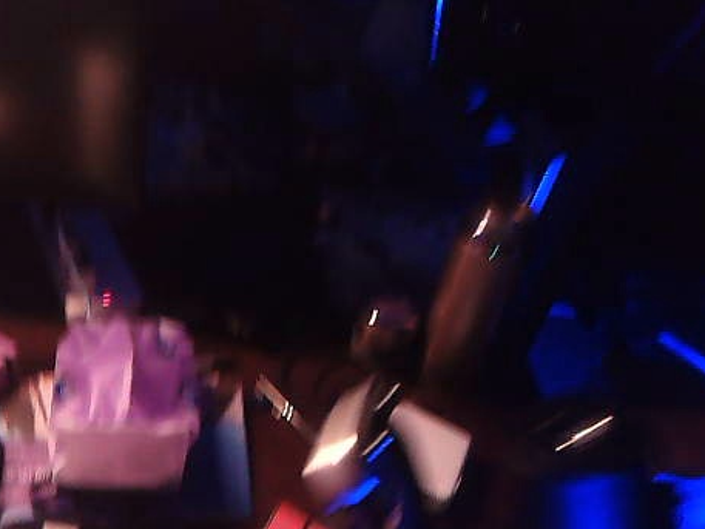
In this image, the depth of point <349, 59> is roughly 100.0 cm.
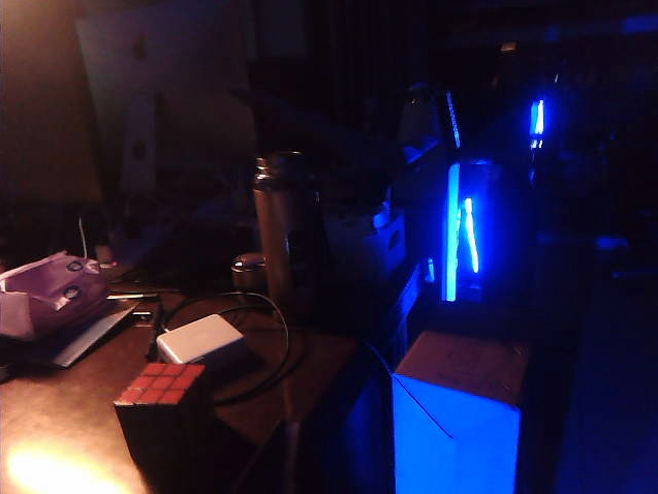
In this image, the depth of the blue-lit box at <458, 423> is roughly 42.6 cm.
